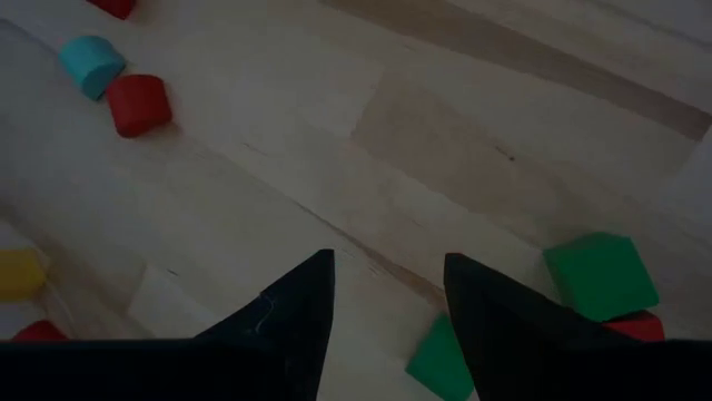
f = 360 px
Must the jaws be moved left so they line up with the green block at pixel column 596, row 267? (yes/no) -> no
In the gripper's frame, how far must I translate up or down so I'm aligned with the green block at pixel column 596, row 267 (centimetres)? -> You'd move 2.4 centimetres down.
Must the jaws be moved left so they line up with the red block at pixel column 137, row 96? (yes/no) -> yes
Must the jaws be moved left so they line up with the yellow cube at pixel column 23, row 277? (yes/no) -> yes
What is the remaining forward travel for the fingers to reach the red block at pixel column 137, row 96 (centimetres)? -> It's 14.5 centimetres.
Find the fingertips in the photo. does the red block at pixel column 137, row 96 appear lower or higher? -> The red block at pixel column 137, row 96 is higher in the photo.
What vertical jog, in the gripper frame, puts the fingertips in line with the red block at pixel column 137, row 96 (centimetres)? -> The TCP, moving up or down in the end effector's frame to center on the red block at pixel column 137, row 96, needs to go 3.8 centimetres up.
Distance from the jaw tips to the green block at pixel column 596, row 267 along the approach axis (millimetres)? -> 38 millimetres ahead.
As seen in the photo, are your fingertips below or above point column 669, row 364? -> The fingertips appear above point column 669, row 364 in the photo.
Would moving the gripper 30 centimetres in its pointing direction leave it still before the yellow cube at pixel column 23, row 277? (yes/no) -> no
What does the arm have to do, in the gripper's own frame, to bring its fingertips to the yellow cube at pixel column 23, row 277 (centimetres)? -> It's 25.5 centimetres left, 8.8 centimetres down and 13.0 centimetres forward in the gripper's frame.
